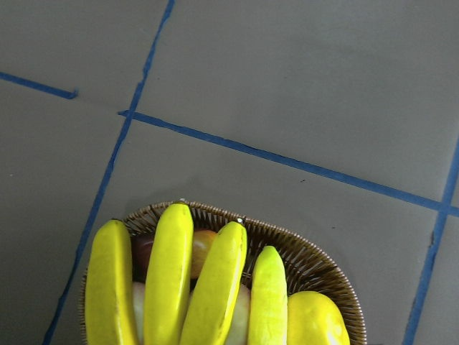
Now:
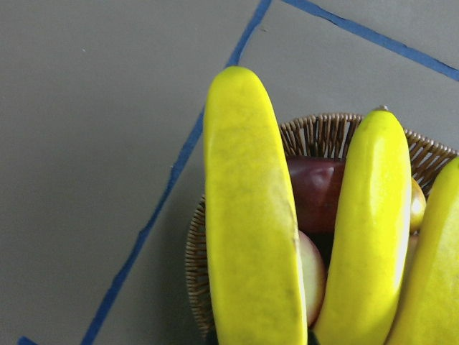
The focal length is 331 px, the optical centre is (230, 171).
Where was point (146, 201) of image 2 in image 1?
[62, 276]
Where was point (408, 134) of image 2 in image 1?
[209, 210]
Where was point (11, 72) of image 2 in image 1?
out of view
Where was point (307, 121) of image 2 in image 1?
[145, 210]
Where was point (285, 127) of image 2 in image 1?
[131, 217]
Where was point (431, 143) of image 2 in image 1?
[224, 214]
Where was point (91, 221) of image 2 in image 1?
[26, 296]
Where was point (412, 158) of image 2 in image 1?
[221, 223]
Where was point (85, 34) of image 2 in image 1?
[11, 163]
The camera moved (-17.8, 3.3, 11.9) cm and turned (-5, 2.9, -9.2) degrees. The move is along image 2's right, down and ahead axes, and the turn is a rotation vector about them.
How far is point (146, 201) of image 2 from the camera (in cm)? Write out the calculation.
Match in image 1: (62, 276)
Lens distortion: small
With the camera's turn undone = (62, 276) rotated by (5, -2.9, 9.2) degrees = (31, 218)
Shift in x = 31 − 146 = -115 px
Pixels from centre = 31 − 230 = -199 px
Depth = (focal length × move right − pixels from centre × move ahead) ÷ shift = (331 × (-17.8) − (-199) × 11.9) ÷ (-115) = (-5891.8 − (-2368.1)) ÷ (-115) = -3523.7 ÷ (-115) = 30.6 cm
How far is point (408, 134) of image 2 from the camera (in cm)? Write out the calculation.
Match in image 1: (209, 210)
Lens distortion: small
With the camera's turn undone = (209, 210) rotated by (5, -2.9, 9.2) degrees = (189, 176)
Shift in x = 189 − 408 = -219 px
Pixels from centre = 189 − 230 = -41 px
Depth = (focal length × move right − pixels from centre × move ahead) ÷ shift = (331 × (-17.8) − (-41) × 11.9) ÷ (-219) = (-5891.8 − (-487.9)) ÷ (-219) = -5403.9 ÷ (-219) = 24.7 cm
